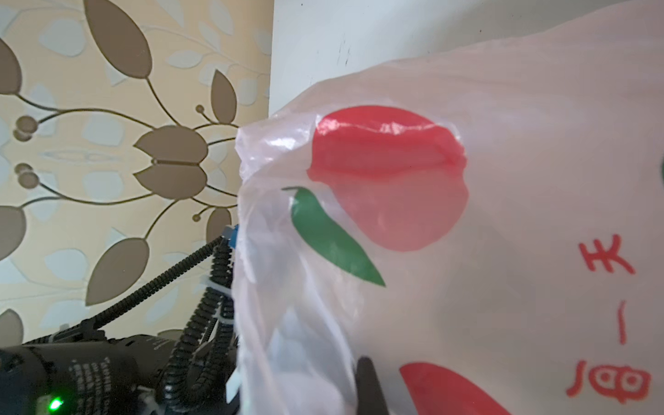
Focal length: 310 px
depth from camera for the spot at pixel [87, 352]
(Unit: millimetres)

176 mm.

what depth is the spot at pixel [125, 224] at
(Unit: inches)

Approximately 27.6 in.

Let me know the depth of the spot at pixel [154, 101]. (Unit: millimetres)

Its depth is about 688 mm.

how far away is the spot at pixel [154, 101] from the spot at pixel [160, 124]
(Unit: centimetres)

Close to 4.6 cm.

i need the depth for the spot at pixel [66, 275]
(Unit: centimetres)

I'd estimate 66.6 cm.

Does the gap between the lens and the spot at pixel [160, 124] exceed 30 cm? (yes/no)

Yes.

